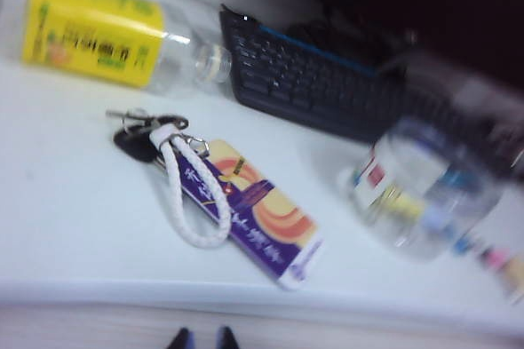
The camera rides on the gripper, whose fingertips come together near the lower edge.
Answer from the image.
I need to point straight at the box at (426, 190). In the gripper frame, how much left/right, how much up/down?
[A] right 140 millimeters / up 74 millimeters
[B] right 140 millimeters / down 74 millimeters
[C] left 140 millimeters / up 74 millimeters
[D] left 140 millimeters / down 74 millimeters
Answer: [B] right 140 millimeters / down 74 millimeters
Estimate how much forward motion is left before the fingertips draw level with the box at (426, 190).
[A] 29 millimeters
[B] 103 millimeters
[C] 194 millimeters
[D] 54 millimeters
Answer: [C] 194 millimeters
